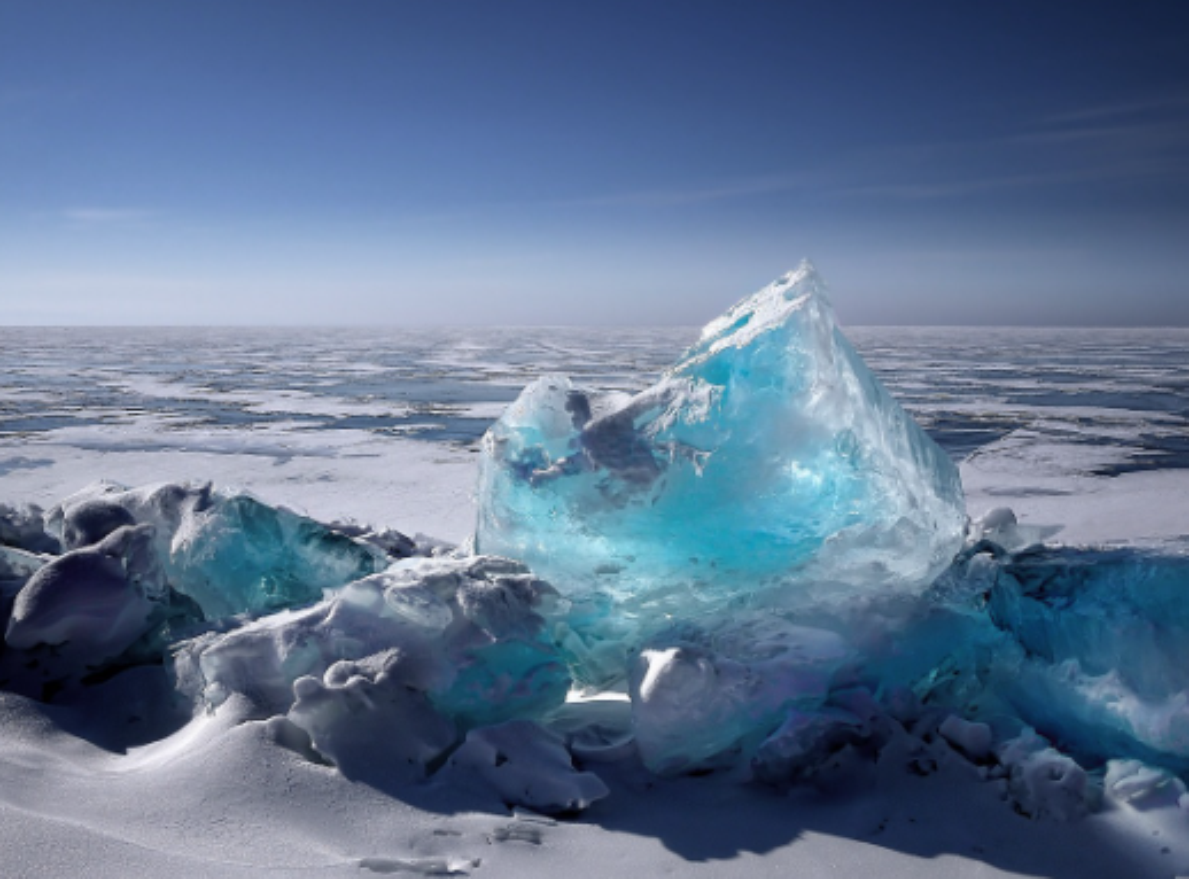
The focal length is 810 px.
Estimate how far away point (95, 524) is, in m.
3.252
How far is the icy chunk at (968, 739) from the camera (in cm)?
210.5
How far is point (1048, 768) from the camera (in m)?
1.922
